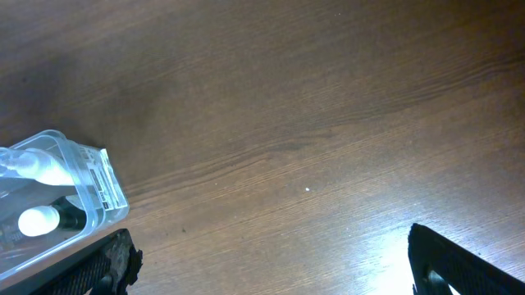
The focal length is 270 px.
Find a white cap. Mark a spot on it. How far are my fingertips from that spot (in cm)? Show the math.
Where the fingertips would meet: at (259, 244), depth ≈ 9.5 cm
White cap: at (38, 220), depth ≈ 28.1 cm
Ahead = object depth - fingertip depth = 28.1 - 9.5 = 18.6 cm
Right of the fingertips ≈ -23.6 cm
Down from the fingertips ≈ 4.4 cm
Total distance = √(ahead² + right² + down²) = √(18.6² + (-23.6)² + 4.4²) = 30.4 cm
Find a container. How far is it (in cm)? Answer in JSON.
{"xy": [26, 193], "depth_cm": 40.4}
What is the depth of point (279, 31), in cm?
41.4
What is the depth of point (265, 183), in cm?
38.8
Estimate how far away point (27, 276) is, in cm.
38.9
